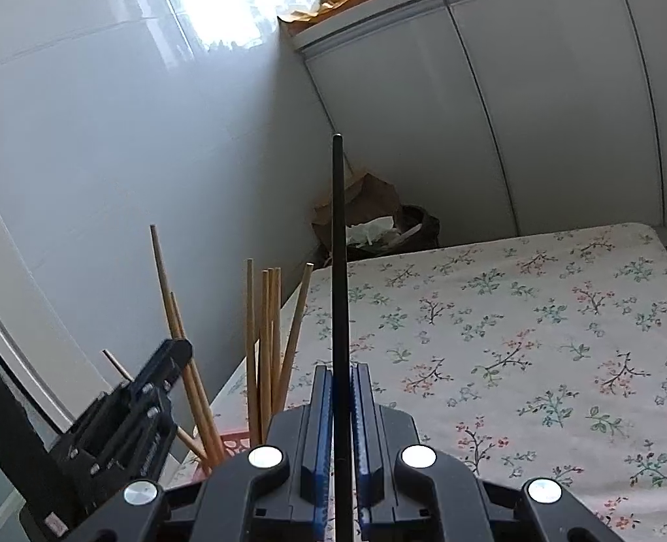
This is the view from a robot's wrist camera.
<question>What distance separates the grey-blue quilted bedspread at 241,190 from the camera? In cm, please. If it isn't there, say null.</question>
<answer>null</answer>
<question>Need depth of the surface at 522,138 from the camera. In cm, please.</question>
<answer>80.9 centimeters</answer>
